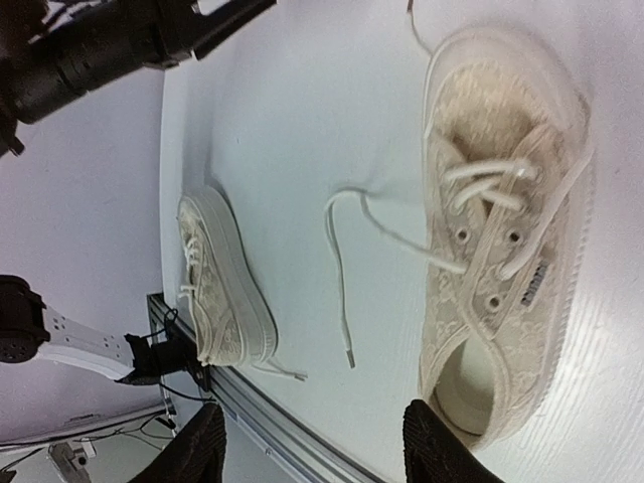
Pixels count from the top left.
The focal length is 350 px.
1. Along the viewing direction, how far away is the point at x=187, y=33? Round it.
About 16 cm.
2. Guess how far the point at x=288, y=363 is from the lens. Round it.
Approximately 39 cm.
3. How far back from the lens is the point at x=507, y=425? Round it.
That's 15 cm.
